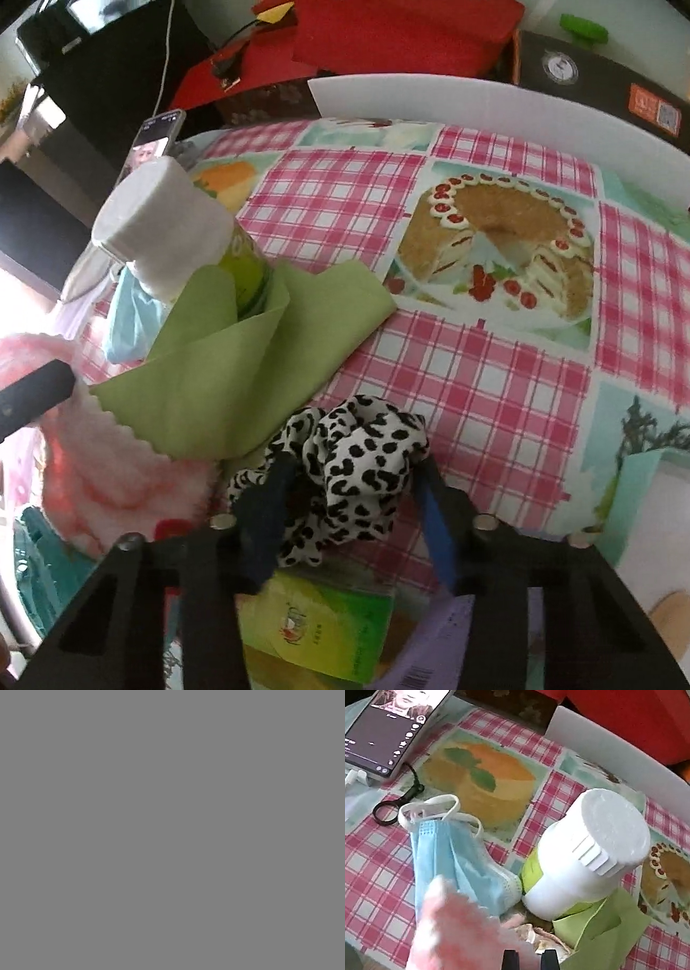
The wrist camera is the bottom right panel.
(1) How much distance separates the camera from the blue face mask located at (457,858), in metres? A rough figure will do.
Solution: 0.19m
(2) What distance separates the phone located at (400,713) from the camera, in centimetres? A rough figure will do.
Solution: 26cm
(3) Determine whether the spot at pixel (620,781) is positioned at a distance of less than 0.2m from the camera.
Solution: No
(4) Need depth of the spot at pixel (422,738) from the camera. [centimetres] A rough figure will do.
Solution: 29cm
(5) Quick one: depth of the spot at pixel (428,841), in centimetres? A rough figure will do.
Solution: 19cm
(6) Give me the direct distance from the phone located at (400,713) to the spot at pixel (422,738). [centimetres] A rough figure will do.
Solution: 4cm
